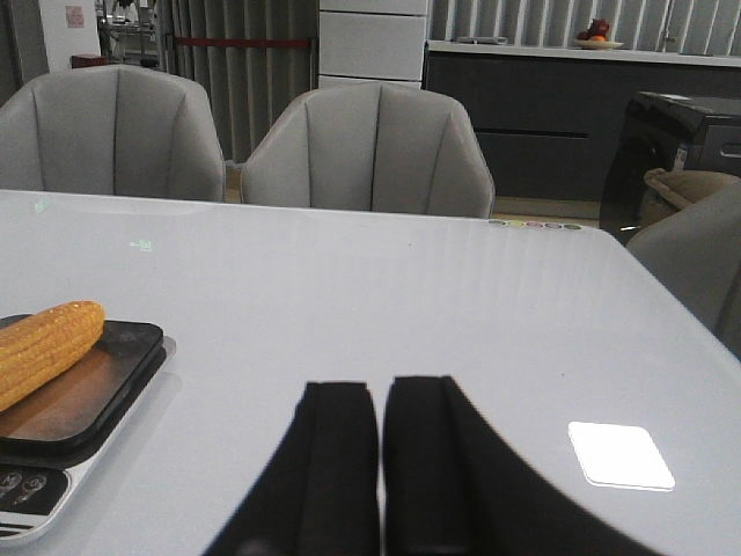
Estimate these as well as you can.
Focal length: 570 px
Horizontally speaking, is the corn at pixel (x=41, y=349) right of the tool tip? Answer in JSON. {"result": false}
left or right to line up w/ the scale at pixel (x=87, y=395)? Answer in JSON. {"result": "left"}
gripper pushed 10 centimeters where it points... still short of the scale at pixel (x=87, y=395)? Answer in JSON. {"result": true}
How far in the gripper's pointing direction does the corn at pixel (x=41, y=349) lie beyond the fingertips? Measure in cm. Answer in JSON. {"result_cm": 22.2}
